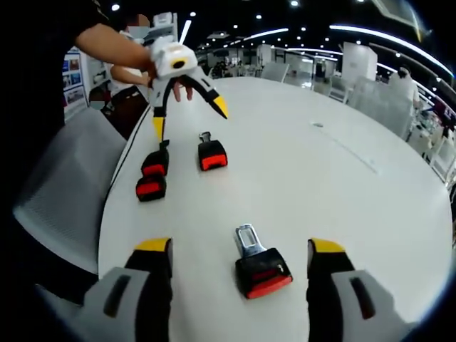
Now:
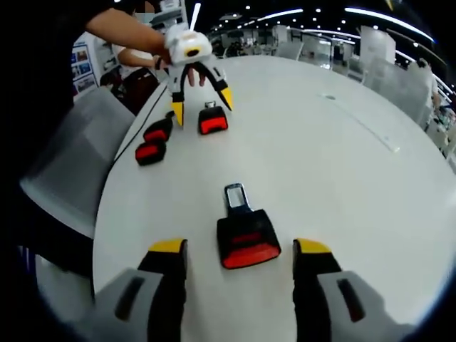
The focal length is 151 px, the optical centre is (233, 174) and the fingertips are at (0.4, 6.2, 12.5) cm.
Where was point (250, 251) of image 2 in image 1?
[267, 283]
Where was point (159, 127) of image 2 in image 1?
[156, 161]
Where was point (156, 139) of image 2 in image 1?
[155, 174]
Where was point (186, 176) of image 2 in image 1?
[191, 215]
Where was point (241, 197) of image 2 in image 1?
[252, 237]
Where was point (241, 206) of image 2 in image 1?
[253, 245]
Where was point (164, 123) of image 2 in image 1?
[160, 155]
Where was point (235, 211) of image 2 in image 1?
[249, 251]
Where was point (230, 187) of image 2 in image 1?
[240, 228]
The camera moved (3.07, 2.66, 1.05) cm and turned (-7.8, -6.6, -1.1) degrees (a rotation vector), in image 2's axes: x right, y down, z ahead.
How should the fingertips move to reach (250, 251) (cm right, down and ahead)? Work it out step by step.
Match in image 1: (267, 283)
Lens distortion: too large to triangulate
Estimated depth ≈ 10.0 cm
Right of the camera ≈ 1.2 cm
Down from the camera ≈ 5.6 cm
Offset = (right, down, depth) - fingertips = (1.2, 5.6, 10.0) - (0.4, 6.2, 12.5) = (0.8, -0.6, -2.5) cm
Would the fingertips close on that exact spot? maybe
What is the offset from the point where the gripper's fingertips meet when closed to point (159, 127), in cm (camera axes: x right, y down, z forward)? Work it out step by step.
Match in image 1: (156, 161)
Lens distortion: too large to triangulate
Estimated depth ≈ 25.2 cm
Right of the camera ≈ -14.2 cm
Down from the camera ≈ -8.9 cm
Offset = (right, down, depth) - fingertips = (-14.2, -8.9, 25.2) - (0.4, 6.2, 12.5) = (-14.6, -15.1, 12.7) cm
Would the fingertips close on that exact spot? no
